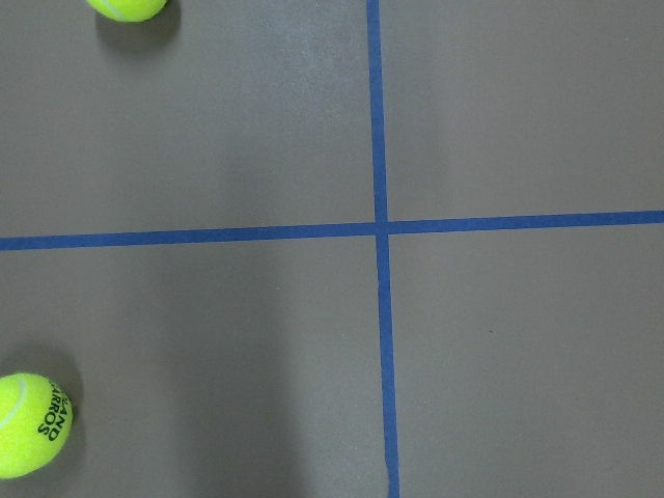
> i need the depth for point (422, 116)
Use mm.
Around 381 millimetres
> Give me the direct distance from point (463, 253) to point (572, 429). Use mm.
Around 161 millimetres
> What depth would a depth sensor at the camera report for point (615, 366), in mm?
Around 374 millimetres
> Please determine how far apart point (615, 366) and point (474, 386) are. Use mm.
Around 112 millimetres
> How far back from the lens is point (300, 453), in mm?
Around 372 millimetres
